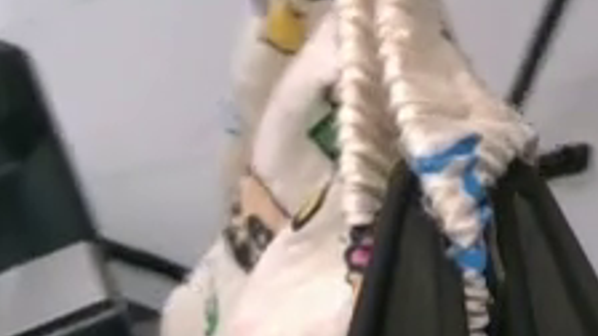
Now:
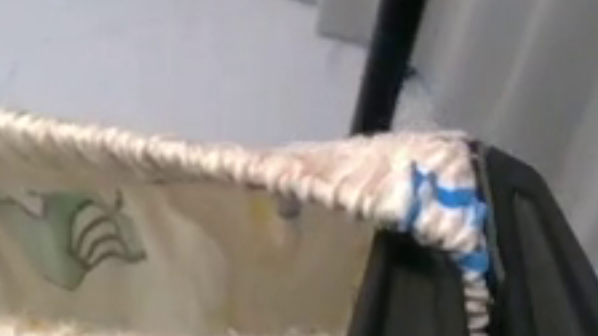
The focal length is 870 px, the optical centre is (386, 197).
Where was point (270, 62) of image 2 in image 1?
out of view
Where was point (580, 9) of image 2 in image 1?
out of view
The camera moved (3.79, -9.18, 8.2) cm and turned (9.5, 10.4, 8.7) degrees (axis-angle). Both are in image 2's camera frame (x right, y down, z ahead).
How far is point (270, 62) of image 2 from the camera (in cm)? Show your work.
Match in image 1: out of view, so can't triangulate
Depth ≈ 182.6 cm
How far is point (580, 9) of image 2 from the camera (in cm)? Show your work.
Match in image 1: out of view, so can't triangulate
Depth ≈ 139.6 cm
